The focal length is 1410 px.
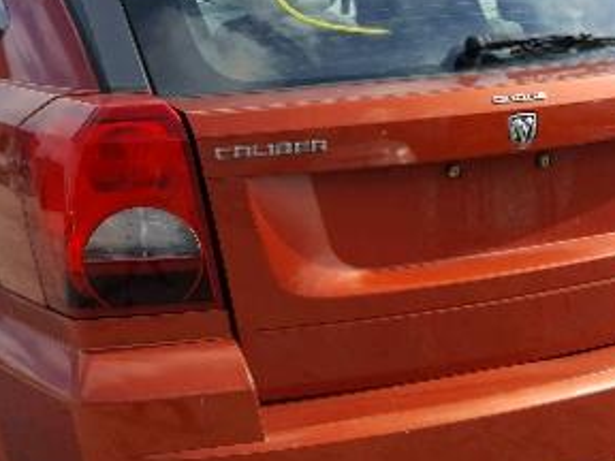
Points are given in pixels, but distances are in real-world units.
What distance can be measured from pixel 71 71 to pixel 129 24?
14 centimetres

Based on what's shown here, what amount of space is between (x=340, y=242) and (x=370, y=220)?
0.24 ft

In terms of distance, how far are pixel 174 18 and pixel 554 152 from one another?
780 millimetres

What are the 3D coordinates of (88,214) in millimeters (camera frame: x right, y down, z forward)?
(-388, -28, 2497)

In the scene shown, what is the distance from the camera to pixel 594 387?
9.05 feet

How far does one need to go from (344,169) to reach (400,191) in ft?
0.44

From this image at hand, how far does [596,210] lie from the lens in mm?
2843

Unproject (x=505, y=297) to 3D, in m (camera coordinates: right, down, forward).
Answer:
(0.38, 0.13, 2.73)

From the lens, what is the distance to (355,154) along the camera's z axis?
2553 mm

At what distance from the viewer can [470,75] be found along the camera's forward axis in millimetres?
2753

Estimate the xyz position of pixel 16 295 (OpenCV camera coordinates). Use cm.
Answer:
(-56, 13, 270)

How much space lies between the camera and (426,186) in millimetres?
2656

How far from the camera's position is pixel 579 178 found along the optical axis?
281 centimetres

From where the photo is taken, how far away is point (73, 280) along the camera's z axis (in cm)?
251

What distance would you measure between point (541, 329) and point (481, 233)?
24 cm

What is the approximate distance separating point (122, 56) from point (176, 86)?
115 mm

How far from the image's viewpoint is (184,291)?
2521 millimetres

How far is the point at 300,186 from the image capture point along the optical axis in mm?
2555
